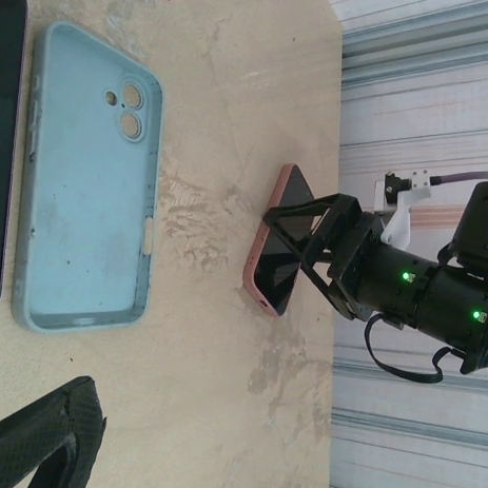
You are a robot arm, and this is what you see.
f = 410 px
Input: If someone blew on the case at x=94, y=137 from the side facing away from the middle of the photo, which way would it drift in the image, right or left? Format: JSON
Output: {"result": "right"}
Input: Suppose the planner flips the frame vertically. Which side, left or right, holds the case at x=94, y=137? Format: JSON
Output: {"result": "left"}
